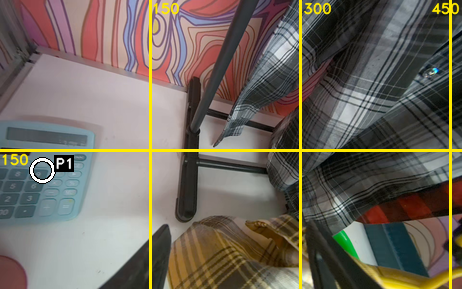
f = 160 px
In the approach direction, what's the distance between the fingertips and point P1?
about 151 mm

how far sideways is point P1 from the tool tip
304 mm to the left

